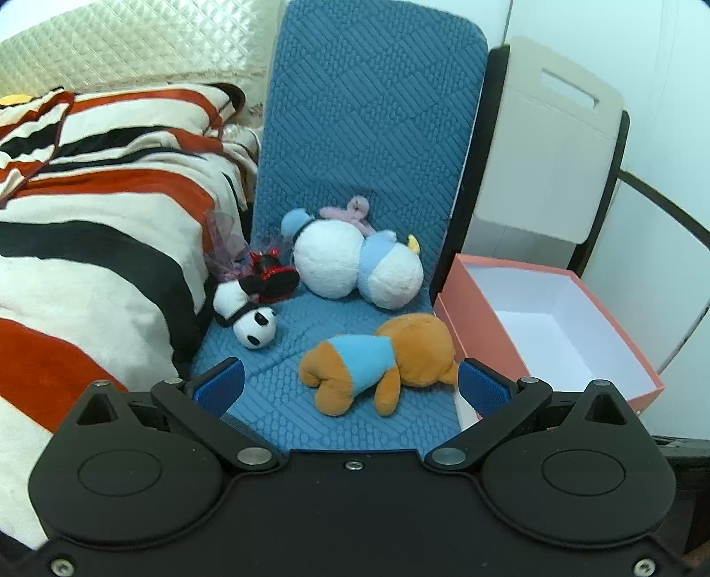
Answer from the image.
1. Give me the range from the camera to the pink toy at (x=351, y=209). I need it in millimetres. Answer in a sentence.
The z-distance from the camera to the pink toy at (x=351, y=209) is 570 millimetres.
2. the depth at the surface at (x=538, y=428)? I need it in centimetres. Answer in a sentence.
The surface at (x=538, y=428) appears at a camera distance of 8.5 centimetres.
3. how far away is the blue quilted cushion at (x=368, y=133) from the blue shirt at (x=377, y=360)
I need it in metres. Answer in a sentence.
The actual distance between the blue shirt at (x=377, y=360) and the blue quilted cushion at (x=368, y=133) is close to 0.375 metres.
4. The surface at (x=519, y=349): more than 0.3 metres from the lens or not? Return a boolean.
True
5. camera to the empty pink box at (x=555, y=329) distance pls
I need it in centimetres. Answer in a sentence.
The empty pink box at (x=555, y=329) has a depth from the camera of 58.0 centimetres.
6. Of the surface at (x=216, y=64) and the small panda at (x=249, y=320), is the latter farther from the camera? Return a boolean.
False
